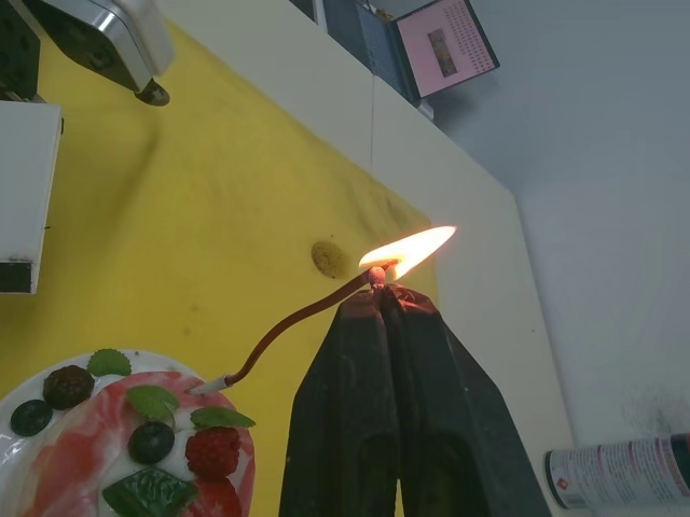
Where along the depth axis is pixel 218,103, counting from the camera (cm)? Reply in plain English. I'd say 37.7 cm.
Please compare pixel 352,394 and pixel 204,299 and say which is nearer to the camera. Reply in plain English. pixel 352,394
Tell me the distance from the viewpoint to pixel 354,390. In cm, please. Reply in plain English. 6.3 cm or so.
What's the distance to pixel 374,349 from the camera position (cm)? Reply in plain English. 7.0 cm, roughly.
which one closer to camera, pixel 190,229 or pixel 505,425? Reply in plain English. Pixel 505,425 sits closer.
